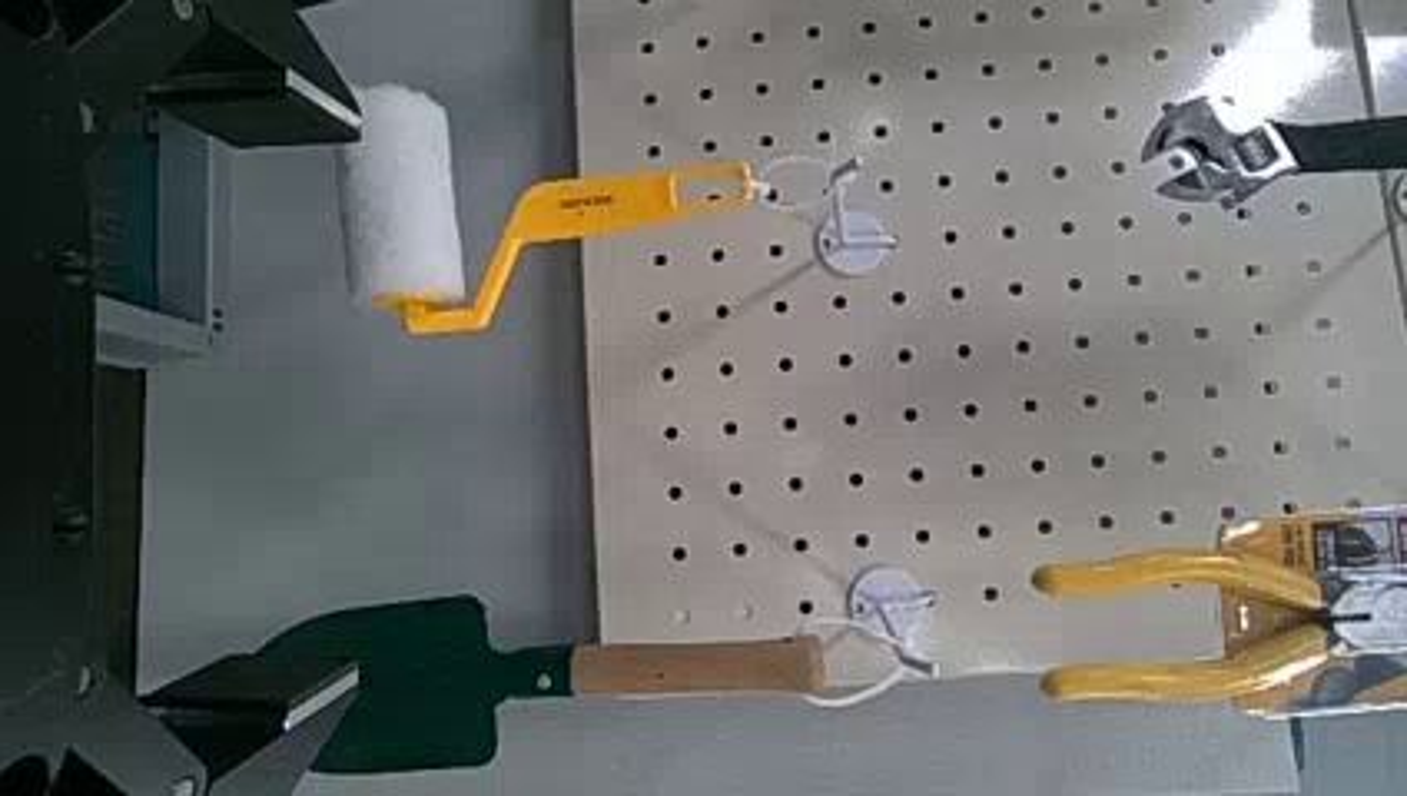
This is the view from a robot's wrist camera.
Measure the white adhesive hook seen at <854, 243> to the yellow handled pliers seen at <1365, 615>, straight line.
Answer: Approximately 9.6 in.
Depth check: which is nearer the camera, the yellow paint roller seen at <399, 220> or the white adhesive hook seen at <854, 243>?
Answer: The yellow paint roller.
